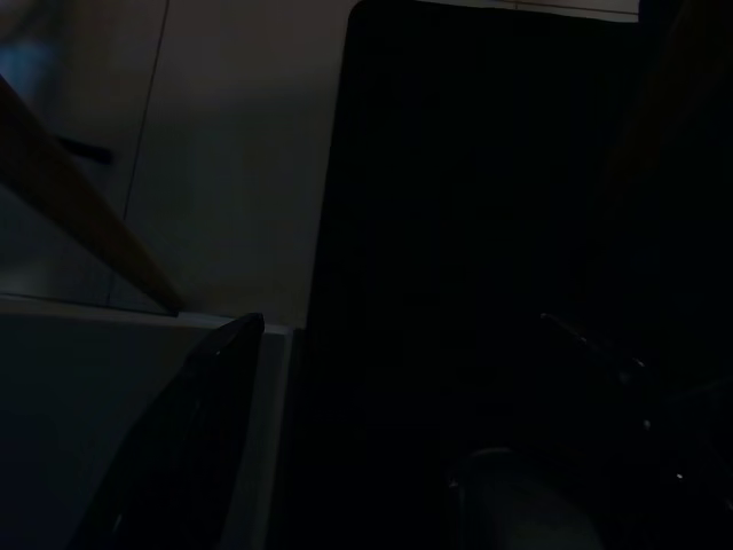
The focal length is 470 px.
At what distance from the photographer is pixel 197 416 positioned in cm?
7.3

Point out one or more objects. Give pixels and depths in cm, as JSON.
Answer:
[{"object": "wooden desk leg", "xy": [81, 205], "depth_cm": 38.2}]

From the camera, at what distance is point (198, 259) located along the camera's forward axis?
69.8cm

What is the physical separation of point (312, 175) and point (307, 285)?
172mm

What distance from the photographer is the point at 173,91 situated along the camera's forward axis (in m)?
0.772

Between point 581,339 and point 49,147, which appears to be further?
point 49,147

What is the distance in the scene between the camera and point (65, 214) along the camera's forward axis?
375 mm

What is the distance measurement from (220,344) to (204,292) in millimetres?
637

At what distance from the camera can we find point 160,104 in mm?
768

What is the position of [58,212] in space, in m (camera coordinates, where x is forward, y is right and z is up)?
(0.369, -0.247, 0.047)

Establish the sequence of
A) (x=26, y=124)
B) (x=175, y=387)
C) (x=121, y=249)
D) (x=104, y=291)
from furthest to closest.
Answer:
(x=104, y=291), (x=121, y=249), (x=26, y=124), (x=175, y=387)

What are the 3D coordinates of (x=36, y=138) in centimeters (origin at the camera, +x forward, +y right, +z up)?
(31.7, -22.8, 9.1)

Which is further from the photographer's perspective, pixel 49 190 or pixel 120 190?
pixel 120 190

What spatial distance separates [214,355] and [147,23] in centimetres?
92.0

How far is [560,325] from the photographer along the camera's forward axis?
10.2cm

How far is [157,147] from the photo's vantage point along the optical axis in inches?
29.53

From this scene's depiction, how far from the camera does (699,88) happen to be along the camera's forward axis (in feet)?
1.109

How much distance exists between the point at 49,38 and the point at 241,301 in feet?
1.970
